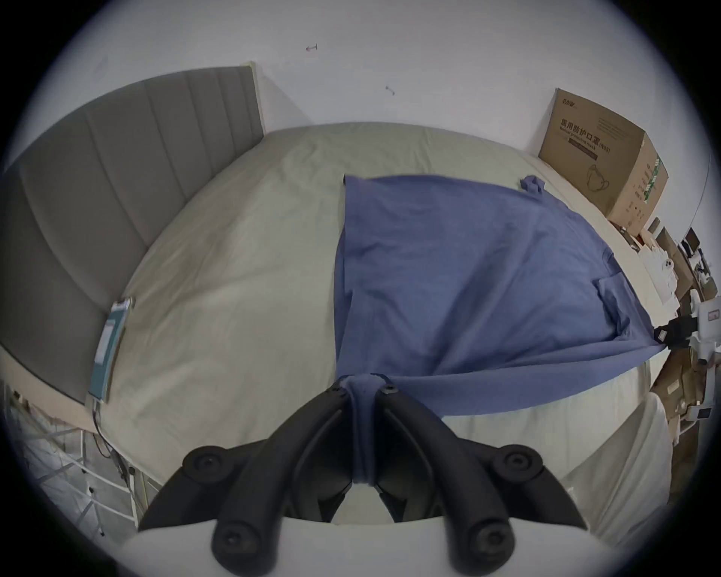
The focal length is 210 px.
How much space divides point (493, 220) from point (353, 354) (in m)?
0.314

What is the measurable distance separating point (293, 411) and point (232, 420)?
0.056 m

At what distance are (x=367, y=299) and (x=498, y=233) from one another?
242 mm

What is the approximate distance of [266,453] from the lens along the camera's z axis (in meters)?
0.048

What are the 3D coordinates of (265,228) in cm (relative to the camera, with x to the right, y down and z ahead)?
(-13.7, -8.8, 28.1)

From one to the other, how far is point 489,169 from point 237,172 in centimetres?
68.3

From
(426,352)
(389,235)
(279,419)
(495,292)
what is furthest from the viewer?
(389,235)

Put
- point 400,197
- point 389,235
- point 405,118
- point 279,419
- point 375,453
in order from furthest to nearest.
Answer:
point 405,118, point 400,197, point 389,235, point 279,419, point 375,453

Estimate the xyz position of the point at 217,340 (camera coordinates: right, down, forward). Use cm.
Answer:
(-14.1, 5.0, 17.6)

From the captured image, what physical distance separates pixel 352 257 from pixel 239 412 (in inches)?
7.71

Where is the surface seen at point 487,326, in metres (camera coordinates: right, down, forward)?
(0.129, 0.037, 0.192)

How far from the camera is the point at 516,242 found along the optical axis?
0.884 ft

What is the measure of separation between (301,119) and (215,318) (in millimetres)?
1013

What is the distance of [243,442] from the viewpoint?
0.399 ft

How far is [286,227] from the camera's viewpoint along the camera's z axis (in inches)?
11.11

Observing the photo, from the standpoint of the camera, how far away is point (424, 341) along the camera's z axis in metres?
0.188

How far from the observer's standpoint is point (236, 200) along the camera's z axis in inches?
13.50

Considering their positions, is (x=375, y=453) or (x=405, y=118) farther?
(x=405, y=118)

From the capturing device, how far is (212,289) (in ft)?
0.699

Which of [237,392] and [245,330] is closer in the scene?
[237,392]

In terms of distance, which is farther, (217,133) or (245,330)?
(217,133)

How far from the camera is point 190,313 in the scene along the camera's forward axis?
7.54 inches

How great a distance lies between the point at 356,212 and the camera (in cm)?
29.6
